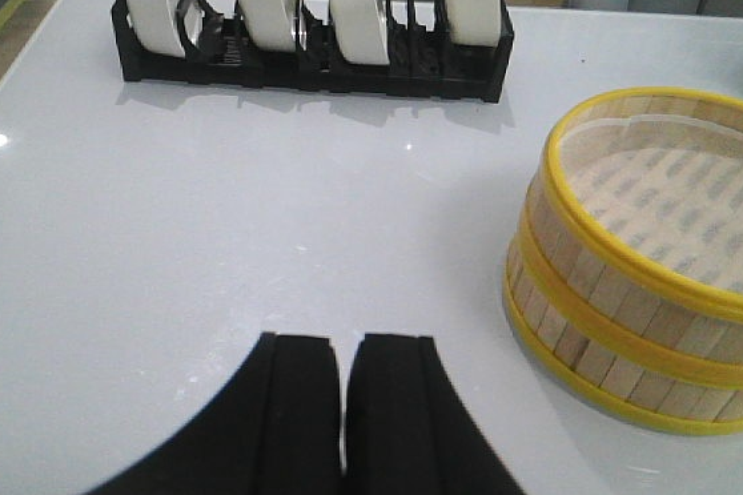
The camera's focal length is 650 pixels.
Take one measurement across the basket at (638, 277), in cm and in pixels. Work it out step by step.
Real span ≈ 24.0 cm
Edges: (637, 89), (637, 422)
Span in the image = 422 - 89 = 333 px
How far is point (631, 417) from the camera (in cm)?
43.1
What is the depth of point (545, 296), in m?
0.437
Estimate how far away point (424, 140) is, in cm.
64.8
